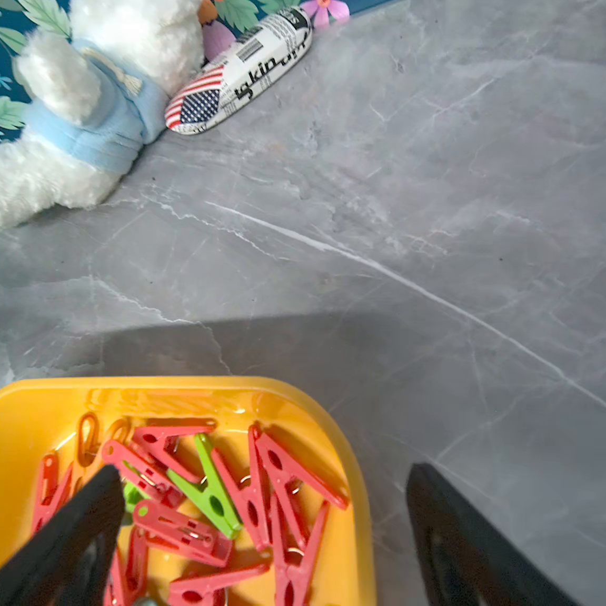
Should the jaws be shifted right to match up with the flag-patterned case at pixel (237, 72)? Write 1 for yes and 0 for no.
=> 0
Is the clothespins at pixel (215, 498) left or right of the robot hand?
=> Left
By how much should the gripper move forward to bring its tips level with the clothespins at pixel (215, 498)? A rough figure will do.
=> About 7 cm
